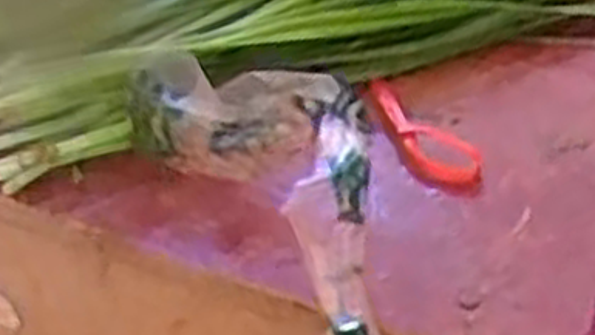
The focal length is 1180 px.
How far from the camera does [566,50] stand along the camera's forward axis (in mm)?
487

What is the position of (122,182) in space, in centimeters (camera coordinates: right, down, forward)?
(-6.1, 0.5, 42.8)

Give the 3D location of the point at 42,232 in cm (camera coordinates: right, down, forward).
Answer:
(-9.0, 2.3, 43.1)

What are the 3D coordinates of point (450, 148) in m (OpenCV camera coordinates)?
(0.055, -0.007, 0.422)

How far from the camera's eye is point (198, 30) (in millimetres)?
440

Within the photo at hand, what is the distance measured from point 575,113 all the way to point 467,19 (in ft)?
0.229

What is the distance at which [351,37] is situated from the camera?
1.518ft

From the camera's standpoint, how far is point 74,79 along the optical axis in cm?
41.7

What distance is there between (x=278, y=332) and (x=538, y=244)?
0.089 meters

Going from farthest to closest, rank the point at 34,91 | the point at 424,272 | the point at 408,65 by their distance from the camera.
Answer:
the point at 408,65, the point at 34,91, the point at 424,272

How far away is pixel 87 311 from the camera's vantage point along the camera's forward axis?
1.476ft

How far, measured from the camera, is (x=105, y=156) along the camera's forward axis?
43.5 centimetres

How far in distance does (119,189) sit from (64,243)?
0.090ft

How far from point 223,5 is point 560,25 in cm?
14.8

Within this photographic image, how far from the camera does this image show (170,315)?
424 millimetres

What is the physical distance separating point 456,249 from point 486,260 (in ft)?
0.036

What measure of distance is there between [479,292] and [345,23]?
143 mm

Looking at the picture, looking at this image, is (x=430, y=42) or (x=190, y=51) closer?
(x=190, y=51)

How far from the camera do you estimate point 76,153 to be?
0.429 metres

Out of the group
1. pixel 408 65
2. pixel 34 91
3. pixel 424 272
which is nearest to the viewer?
pixel 424 272

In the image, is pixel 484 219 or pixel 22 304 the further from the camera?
pixel 22 304

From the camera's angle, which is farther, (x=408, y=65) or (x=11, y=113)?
(x=408, y=65)

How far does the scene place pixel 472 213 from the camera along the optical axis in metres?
0.398
